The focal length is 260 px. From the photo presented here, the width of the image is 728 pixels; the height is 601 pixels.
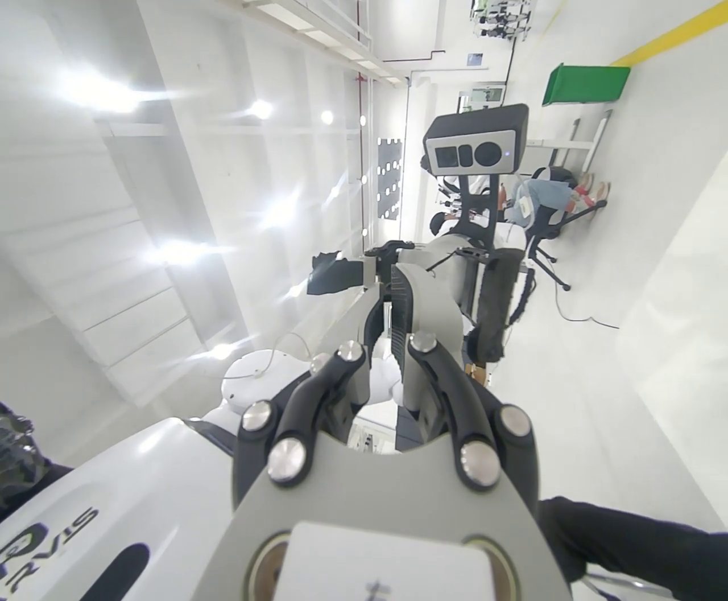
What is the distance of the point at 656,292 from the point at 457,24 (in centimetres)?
725.7

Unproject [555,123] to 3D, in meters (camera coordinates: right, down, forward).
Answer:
(2.028, -1.883, 3.023)

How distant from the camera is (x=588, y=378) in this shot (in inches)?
63.85

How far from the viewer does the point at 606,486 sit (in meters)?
1.311

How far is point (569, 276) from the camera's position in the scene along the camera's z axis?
83.07 inches

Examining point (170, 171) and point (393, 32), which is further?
point (393, 32)

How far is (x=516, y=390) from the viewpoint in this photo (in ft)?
9.247

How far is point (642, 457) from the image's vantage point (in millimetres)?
1137

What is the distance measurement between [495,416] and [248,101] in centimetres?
563.0

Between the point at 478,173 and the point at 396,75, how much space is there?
7534 millimetres

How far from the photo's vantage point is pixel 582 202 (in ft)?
6.240

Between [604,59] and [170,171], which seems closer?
[604,59]

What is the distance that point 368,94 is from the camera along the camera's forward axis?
244.70 inches

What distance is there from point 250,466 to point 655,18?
2.831 m

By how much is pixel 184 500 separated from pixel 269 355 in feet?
0.700

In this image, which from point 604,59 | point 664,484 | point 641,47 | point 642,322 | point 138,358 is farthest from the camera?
point 138,358

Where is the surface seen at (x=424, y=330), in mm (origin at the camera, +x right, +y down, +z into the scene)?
(15, 19, 98)

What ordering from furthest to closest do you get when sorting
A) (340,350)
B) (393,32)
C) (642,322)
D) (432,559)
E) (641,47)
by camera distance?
1. (393,32)
2. (641,47)
3. (642,322)
4. (340,350)
5. (432,559)

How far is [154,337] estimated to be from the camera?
3715 mm

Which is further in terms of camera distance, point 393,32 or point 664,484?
point 393,32

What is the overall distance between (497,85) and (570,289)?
562.3cm

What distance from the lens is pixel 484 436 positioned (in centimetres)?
6.3

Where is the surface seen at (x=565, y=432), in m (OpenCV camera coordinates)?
(1.247, 1.051, 1.765)
